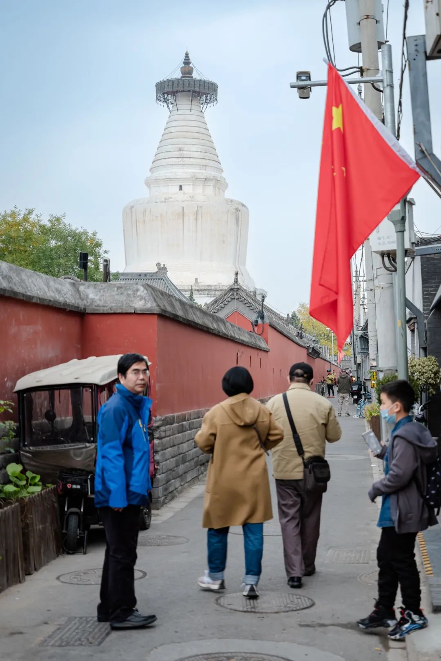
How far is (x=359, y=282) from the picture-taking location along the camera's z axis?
6103cm

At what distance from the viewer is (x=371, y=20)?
12.9 metres

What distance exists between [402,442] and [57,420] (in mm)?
4846

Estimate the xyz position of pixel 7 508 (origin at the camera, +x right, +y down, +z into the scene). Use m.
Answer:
(-1.84, 1.54, 7.75)

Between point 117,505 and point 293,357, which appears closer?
point 117,505

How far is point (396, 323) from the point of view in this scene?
45.1ft

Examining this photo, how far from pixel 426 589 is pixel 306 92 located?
827cm

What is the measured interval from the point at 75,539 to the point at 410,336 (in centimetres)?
1670

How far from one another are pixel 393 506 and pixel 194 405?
10.4m

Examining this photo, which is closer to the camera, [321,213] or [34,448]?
[321,213]

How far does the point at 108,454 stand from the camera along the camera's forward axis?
20.8 ft

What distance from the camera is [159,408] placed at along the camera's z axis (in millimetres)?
12711

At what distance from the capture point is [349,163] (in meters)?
8.03

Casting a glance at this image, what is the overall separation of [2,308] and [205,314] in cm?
839

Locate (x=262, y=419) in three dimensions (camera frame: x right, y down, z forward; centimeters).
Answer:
(34, 73, 733)

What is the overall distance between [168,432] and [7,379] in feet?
12.7

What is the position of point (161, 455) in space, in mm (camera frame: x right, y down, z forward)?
(-829, 1743, 12492)

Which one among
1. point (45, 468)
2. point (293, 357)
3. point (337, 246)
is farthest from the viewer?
point (293, 357)

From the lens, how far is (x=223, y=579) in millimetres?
7500

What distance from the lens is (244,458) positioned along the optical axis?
725cm

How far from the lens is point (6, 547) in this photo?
24.9 ft

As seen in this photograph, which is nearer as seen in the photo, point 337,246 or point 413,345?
point 337,246

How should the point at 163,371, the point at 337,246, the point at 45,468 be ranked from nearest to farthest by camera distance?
the point at 337,246, the point at 45,468, the point at 163,371
